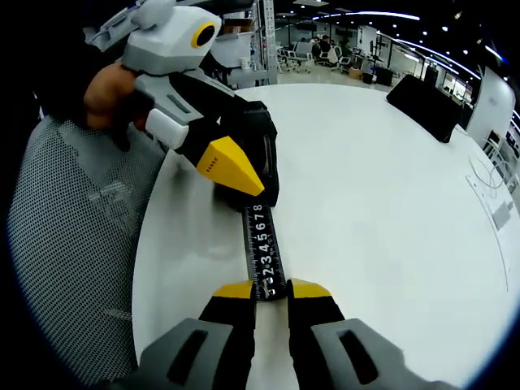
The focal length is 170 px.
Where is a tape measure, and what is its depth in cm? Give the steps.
Pixel: (264, 264)
Endpoints: (246, 254), (278, 247)
Size in the image = sqrt((278 - 246)**2 + (254 - 247)**2) = 33 px
Actual size ~ 2.5 cm
Depth = focal length * actual size / size in the image = 170 * 2.5 / 33 = 12.9 cm
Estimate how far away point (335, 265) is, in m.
0.127
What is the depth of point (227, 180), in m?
0.123
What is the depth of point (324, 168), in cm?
19.5
